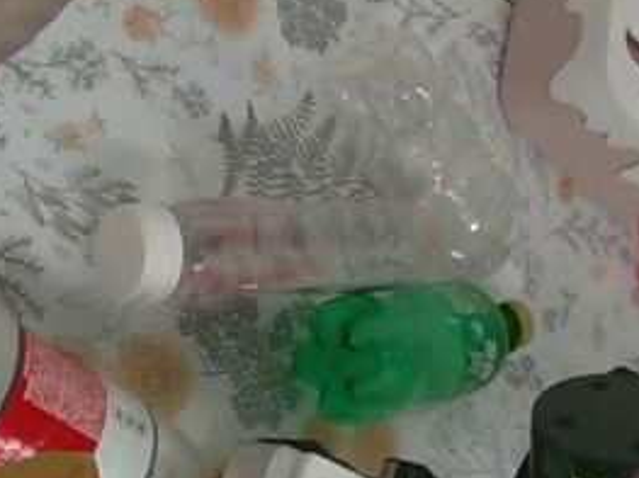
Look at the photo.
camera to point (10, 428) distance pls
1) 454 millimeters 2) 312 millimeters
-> 2
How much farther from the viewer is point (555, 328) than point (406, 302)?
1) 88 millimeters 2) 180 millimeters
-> 2
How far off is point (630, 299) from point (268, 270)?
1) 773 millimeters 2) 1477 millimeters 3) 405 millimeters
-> 3
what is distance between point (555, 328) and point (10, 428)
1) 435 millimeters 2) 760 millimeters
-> 1
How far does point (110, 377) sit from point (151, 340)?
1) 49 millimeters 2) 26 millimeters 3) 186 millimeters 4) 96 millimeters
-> 2
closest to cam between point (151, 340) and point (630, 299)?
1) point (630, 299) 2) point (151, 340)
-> 2
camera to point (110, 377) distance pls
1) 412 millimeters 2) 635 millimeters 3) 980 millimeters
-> 1
